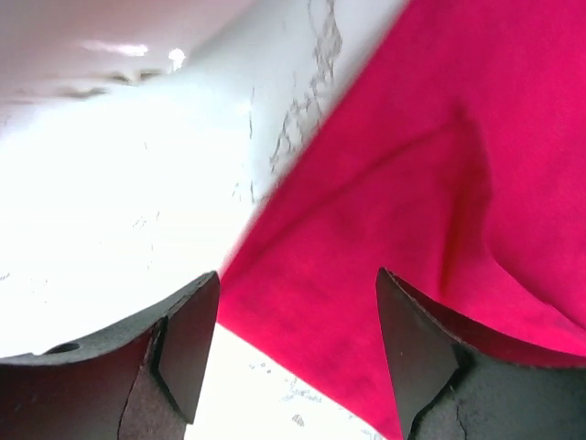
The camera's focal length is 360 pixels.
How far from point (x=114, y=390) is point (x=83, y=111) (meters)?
Measured point to point, point (x=83, y=111) and point (x=114, y=390) are 0.14 meters apart.

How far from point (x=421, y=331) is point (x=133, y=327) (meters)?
Measured point to point, point (x=133, y=327) and point (x=421, y=331) are 0.07 meters apart.

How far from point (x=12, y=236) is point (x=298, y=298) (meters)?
Measured point to point, point (x=298, y=298) and point (x=12, y=236) are 0.15 meters apart.

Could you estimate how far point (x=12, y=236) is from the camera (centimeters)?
Measured from the camera, point (x=12, y=236) is 18 centimeters away.

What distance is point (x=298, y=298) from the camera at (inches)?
Point (x=298, y=298) lies at roughly 7 inches from the camera.

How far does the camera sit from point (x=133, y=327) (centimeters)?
The range from the camera to point (x=133, y=327) is 8 centimeters.

